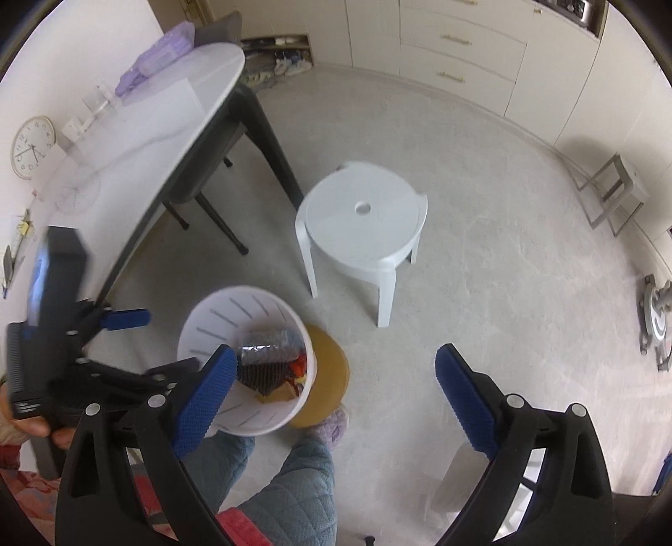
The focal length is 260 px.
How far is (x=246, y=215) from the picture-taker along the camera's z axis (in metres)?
1.13

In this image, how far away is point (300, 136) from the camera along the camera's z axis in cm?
129.1

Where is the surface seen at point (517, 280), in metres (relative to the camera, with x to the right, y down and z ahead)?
(0.751, 0.015, 0.875)

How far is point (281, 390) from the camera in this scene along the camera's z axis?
1.688 ft

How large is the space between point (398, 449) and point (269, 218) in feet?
3.48

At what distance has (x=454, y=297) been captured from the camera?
0.89 meters

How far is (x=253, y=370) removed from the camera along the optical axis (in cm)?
53.8

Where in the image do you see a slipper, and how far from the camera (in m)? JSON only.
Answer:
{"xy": [332, 424], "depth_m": 0.745}

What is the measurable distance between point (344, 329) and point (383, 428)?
38.1cm

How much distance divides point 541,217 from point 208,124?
1381 millimetres

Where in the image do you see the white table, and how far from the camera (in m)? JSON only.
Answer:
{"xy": [168, 114], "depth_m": 0.313}

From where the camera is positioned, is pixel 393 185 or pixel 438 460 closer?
pixel 393 185

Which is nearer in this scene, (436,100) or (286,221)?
(286,221)

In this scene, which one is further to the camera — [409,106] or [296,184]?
[409,106]

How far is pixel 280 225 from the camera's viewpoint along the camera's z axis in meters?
1.08

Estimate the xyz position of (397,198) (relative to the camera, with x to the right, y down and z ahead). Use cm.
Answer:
(14.1, -17.8, 56.2)

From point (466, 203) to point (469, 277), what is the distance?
0.36 meters

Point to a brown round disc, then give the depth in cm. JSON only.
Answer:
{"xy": [332, 378], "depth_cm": 69.2}

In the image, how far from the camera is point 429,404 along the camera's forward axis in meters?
0.77

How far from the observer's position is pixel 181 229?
45.50 inches

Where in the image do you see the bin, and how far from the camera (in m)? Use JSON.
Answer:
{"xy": [227, 319], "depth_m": 0.487}
